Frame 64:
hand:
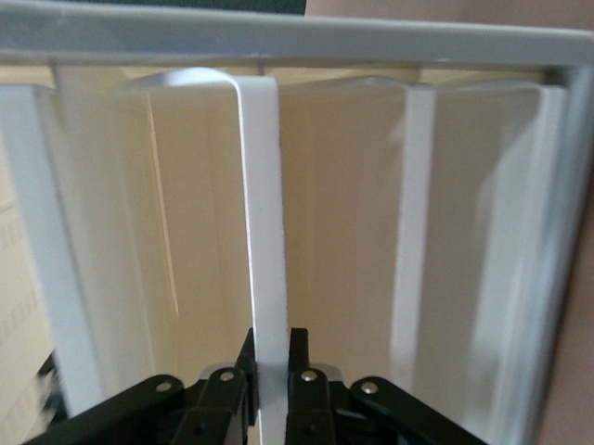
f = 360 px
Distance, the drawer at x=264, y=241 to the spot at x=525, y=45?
12.4 cm

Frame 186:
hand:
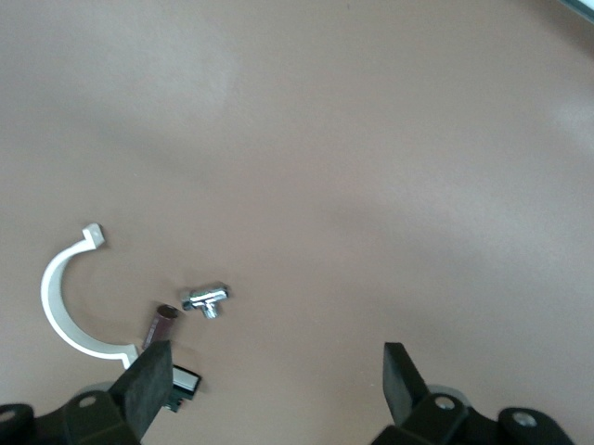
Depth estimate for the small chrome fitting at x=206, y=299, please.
About 46.1 cm from the camera.

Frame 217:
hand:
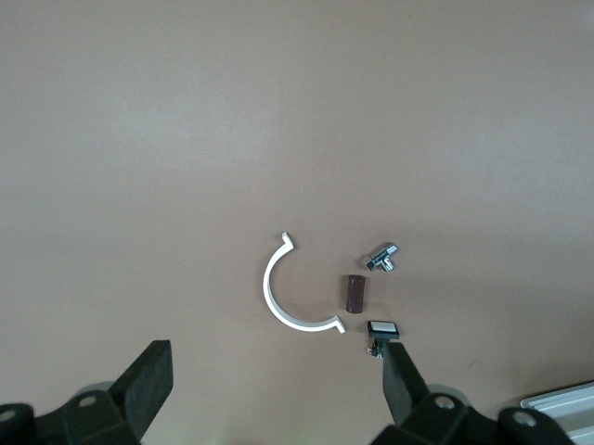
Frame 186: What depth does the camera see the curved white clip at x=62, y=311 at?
Close to 48.0 cm.

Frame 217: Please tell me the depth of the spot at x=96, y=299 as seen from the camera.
Roughly 65.2 cm.

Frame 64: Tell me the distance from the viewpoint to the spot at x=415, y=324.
Looks like 16.6 cm.

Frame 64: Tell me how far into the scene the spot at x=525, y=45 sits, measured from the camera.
13.6 cm.

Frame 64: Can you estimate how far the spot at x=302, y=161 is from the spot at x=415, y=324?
About 17.4 cm.

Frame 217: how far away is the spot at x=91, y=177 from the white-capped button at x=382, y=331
Somewhere around 56.6 cm.

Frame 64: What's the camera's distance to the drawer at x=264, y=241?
Roughly 11.7 cm from the viewpoint.

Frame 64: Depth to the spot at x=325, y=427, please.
About 8.8 cm from the camera.

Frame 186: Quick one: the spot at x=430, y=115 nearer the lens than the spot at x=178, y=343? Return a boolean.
true

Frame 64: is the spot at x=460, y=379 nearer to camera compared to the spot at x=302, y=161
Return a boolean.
true

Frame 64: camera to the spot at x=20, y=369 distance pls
About 21.8 cm from the camera.

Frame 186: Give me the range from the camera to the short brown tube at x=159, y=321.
The depth is 46.1 cm.

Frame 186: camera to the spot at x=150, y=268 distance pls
47.2 cm.

